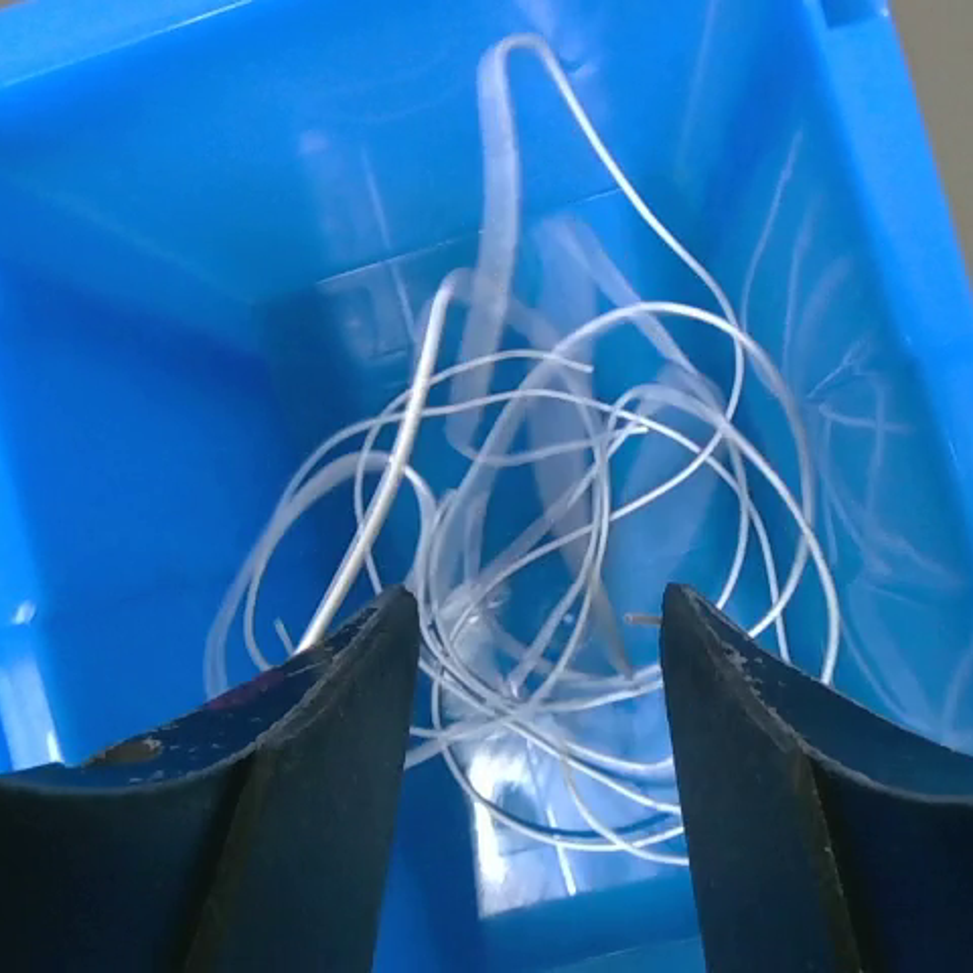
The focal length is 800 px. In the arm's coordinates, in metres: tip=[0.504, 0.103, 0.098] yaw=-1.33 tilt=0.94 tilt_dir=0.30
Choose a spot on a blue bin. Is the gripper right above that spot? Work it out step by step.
Blue bin: at (191, 207)
Going straight down, the gripper lands at: (564, 583)
Gap right in the image ≈ -0.072 m
Gap up in the image ≈ 0.079 m
Image right, in the arm's axes = (cos(yaw), sin(yaw)) = (cos(-1.33), sin(-1.33)) = (0.238, -0.971)
Image up, in the arm's axes = (-sin(yaw), cos(yaw)) = (0.971, 0.238)
Move = gap right * image right + gap up * image up = -0.072 * (0.238, -0.971) + 0.079 * (0.971, 0.238) = (0.060, 0.089) m
Goal = tip + move = (0.504, 0.103) + (0.060, 0.089) = (0.564, 0.192) m
Distance to move = sqrt(0.060^2 + 0.089^2) = 0.107 m
Lined up (within 0.02 m)? 0.107 >= 0.02, so no
